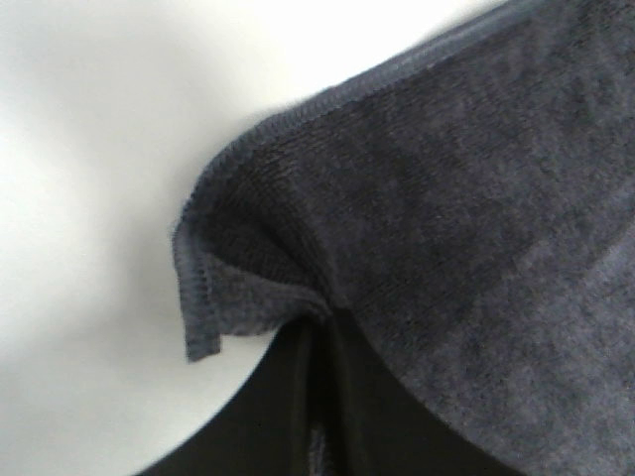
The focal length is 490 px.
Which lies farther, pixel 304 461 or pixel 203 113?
pixel 203 113

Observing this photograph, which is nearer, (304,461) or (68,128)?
(304,461)

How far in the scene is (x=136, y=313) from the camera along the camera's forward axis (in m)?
0.113

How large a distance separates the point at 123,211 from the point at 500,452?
0.129 metres

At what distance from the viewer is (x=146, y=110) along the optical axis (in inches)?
4.38

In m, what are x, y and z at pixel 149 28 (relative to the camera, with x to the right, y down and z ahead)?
(-0.037, -0.042, 0.110)

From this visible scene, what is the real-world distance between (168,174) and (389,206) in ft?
0.192

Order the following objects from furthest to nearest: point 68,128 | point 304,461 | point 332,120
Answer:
point 332,120
point 68,128
point 304,461

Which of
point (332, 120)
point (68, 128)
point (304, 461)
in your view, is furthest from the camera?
point (332, 120)

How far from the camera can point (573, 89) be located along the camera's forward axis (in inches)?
6.04

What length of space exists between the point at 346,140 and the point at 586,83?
84mm

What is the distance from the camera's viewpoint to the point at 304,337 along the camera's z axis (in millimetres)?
100

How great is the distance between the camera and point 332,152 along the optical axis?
0.127 meters

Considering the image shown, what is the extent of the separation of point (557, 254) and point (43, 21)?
0.152 meters

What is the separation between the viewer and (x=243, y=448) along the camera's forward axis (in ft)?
0.211

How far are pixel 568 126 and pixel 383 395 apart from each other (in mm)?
115

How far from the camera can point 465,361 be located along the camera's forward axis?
0.144 meters

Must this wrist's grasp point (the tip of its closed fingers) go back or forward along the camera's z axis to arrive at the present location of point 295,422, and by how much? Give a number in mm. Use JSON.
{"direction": "back", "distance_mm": 49}

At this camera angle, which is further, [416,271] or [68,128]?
[416,271]

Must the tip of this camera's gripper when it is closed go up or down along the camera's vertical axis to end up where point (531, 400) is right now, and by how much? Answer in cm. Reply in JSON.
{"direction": "down", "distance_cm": 2.5}

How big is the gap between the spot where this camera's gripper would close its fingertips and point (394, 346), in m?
0.026

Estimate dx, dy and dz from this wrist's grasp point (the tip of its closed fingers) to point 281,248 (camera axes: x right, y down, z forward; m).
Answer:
(-0.009, -0.024, 0.002)

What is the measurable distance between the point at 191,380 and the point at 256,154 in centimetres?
5.7

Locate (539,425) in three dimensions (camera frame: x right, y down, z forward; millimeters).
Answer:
(70, 66, 155)

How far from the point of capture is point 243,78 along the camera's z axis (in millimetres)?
118

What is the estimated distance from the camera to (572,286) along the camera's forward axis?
158mm

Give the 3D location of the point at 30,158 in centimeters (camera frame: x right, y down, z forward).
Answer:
(-6.0, -1.2, 10.4)
